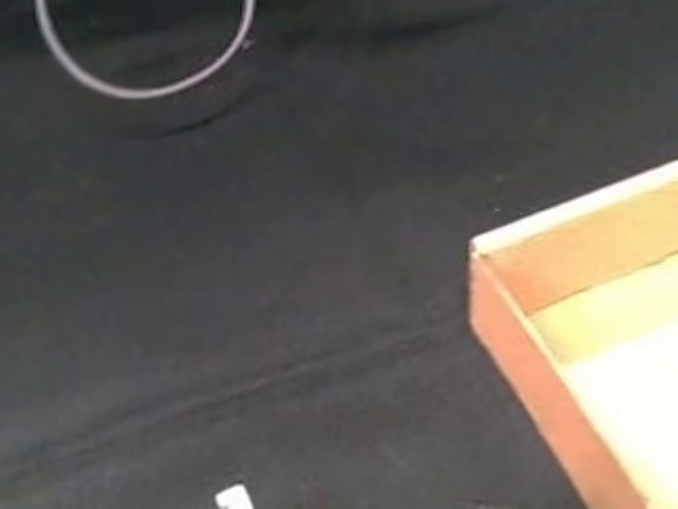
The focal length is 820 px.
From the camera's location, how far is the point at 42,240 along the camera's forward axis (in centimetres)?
31.4

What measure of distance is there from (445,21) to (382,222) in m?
0.123

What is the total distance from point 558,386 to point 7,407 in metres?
0.175

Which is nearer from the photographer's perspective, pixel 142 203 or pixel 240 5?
pixel 142 203

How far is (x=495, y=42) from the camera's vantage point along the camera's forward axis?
0.365 meters

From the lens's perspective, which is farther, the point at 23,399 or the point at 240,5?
the point at 240,5

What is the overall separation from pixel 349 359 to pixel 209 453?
0.176 feet

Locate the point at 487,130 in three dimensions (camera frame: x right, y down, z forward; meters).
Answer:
(0.057, -0.049, 0.329)

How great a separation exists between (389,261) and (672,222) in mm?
90

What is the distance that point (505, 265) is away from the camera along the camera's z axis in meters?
0.247

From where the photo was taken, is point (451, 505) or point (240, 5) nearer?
point (451, 505)

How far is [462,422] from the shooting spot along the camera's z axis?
0.249 m

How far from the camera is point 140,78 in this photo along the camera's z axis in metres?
0.374

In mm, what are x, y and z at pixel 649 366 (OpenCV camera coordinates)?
(92, 33, 255)

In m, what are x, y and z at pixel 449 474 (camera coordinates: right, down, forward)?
(0.031, 0.063, 0.239)

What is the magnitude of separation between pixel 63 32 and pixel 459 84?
0.202 m

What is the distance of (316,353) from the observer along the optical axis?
0.269m

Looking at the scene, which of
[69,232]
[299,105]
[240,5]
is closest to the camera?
[69,232]

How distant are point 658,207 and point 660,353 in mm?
44

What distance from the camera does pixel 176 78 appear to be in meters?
0.371

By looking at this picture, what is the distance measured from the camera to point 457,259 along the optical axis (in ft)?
0.949

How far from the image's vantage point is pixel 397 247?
0.295 meters

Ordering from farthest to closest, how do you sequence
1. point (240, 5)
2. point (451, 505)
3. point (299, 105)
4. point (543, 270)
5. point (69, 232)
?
point (240, 5) > point (299, 105) > point (69, 232) > point (543, 270) > point (451, 505)
